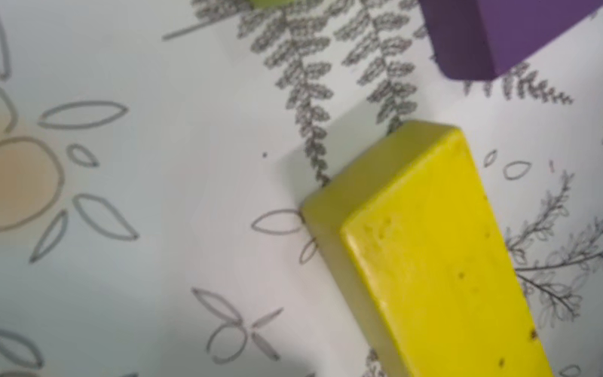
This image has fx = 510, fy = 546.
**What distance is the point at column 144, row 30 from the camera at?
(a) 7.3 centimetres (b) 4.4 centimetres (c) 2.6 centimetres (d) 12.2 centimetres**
(a)

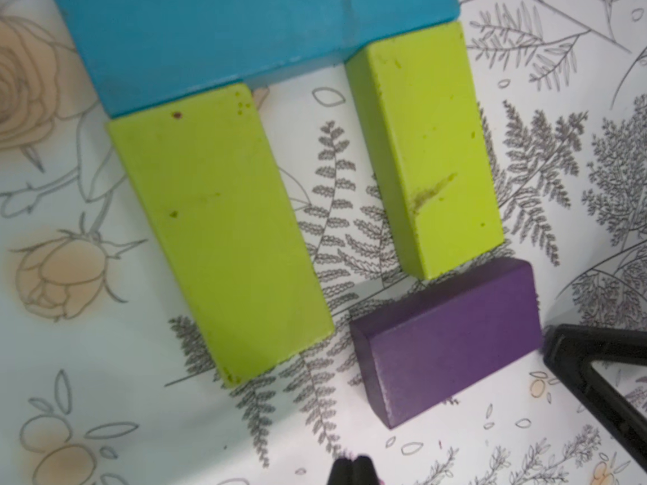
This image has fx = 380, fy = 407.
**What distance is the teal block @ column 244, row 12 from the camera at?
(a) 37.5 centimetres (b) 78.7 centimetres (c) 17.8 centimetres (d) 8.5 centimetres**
(d)

